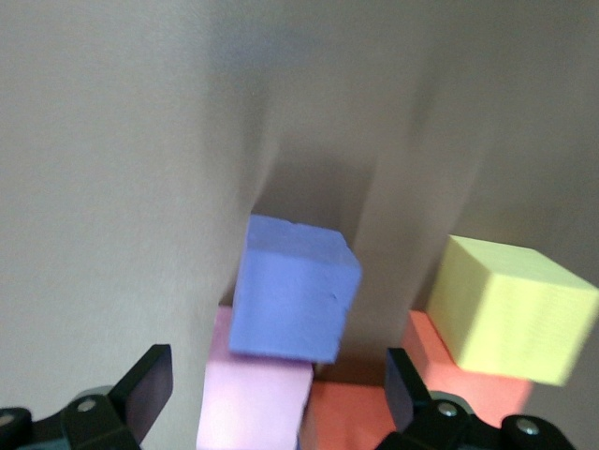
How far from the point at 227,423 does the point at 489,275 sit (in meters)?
0.166

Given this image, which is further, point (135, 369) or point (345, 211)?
point (345, 211)

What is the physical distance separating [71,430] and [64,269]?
0.527ft

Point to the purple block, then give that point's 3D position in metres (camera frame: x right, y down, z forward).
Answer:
[292,290], at (-0.005, 0.029, 0.171)

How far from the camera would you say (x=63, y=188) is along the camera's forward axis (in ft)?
0.684

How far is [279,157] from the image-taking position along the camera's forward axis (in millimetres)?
217

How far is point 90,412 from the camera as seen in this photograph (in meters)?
0.101

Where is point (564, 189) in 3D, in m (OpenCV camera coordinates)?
(0.179, -0.027, 0.245)

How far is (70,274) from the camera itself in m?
0.226

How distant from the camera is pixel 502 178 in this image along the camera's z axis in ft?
0.778

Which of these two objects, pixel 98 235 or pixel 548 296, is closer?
pixel 548 296

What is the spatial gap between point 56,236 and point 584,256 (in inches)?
14.15

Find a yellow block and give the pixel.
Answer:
(509, 309)

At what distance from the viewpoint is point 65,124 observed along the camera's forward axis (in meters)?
0.198

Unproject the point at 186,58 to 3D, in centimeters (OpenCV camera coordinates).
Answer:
(-6.2, -9.2, 19.4)

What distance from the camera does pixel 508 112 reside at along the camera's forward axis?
0.223m

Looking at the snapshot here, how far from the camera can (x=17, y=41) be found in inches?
7.21

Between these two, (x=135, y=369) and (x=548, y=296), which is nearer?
(x=135, y=369)

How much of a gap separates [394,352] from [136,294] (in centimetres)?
17.1
